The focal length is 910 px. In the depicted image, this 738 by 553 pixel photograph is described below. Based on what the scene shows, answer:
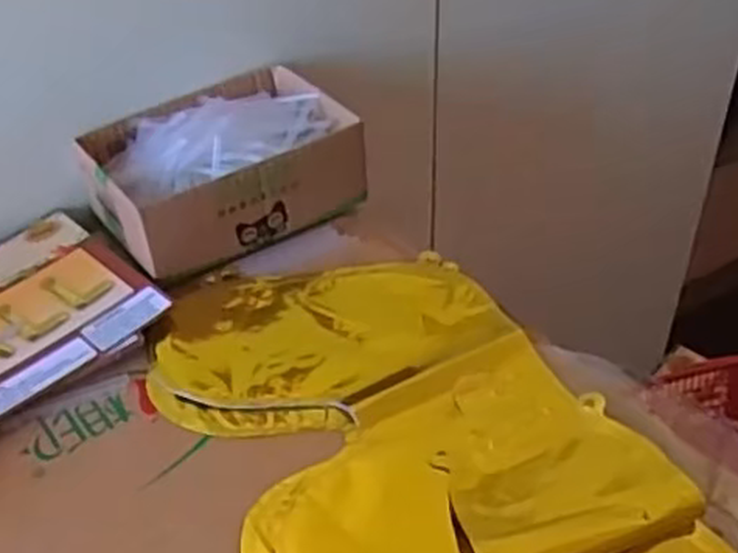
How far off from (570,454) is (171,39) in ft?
1.561

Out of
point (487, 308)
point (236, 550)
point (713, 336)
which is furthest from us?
point (713, 336)

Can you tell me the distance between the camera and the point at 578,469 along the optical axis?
49.0 cm

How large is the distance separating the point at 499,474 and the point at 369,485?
0.070 meters

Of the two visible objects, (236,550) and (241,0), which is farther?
(241,0)

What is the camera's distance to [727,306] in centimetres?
236.6

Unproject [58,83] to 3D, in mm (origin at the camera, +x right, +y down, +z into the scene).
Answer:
(-247, -155, 707)

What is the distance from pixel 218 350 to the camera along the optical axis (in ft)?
1.938

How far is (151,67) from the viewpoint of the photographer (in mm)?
755

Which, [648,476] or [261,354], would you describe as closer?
[648,476]

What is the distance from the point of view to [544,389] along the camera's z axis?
538 mm

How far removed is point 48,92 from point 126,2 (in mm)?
97

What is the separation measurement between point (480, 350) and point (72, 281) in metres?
0.286

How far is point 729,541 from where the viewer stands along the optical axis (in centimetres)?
48.0

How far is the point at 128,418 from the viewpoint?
0.548 metres

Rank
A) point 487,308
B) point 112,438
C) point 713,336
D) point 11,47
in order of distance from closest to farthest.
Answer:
point 112,438
point 487,308
point 11,47
point 713,336

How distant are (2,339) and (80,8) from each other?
0.276 metres

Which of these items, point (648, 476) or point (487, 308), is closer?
point (648, 476)

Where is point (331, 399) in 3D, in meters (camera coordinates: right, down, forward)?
(-0.023, 0.075, 0.552)

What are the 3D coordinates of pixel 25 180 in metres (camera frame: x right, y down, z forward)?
(-0.276, -0.077, 0.712)

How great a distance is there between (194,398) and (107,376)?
2.44 inches

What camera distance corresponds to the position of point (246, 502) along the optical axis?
0.494 m

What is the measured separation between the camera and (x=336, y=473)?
507 millimetres
